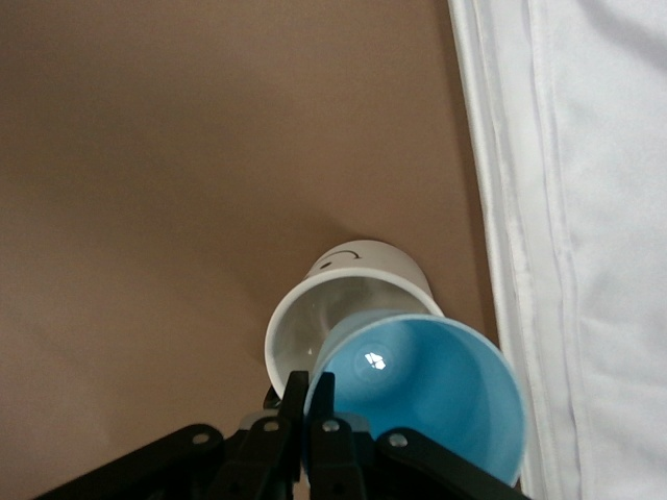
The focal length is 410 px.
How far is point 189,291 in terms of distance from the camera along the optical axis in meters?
0.276

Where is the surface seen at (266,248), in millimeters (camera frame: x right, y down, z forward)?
(-46, -4, 265)

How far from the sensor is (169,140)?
10.03 inches

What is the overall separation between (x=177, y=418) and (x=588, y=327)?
293mm

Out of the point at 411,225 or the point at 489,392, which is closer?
the point at 489,392

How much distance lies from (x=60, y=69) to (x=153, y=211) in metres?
0.105

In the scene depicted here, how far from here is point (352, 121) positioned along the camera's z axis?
0.240 metres

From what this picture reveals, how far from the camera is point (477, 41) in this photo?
8.50 inches

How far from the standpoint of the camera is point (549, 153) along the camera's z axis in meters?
0.227

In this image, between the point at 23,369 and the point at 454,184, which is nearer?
the point at 454,184

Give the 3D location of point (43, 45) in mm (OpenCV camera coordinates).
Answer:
(-184, -131, 251)

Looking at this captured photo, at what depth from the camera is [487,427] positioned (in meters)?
0.161

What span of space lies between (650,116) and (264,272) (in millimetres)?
241

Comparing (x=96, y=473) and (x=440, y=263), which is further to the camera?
(x=440, y=263)

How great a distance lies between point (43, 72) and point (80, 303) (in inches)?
6.14

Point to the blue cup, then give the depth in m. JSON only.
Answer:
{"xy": [438, 396], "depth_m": 0.192}

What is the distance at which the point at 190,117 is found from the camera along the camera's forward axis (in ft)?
0.819

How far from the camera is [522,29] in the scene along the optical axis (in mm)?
211
